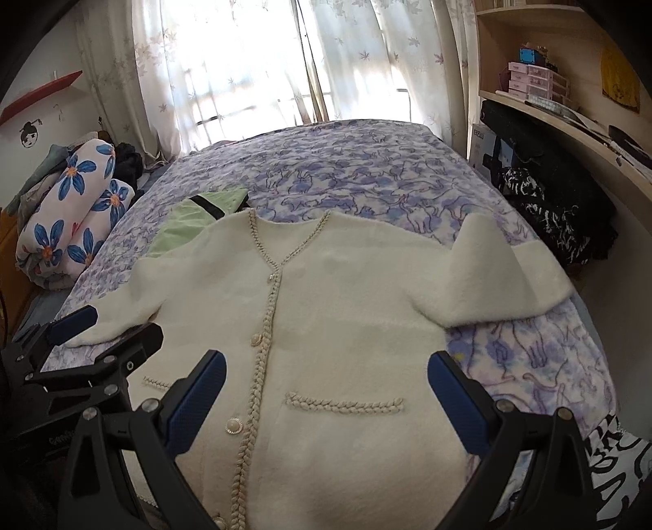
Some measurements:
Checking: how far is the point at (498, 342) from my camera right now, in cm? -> Approximately 29.3 cm.
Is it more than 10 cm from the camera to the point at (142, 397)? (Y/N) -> Y
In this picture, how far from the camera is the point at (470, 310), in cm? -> Estimated at 31.2 cm.
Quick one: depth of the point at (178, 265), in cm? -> Roughly 49.2 cm.
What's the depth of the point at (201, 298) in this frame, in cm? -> That's 43.3 cm.
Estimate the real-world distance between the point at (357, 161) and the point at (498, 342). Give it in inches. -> Estimated: 26.6 in.
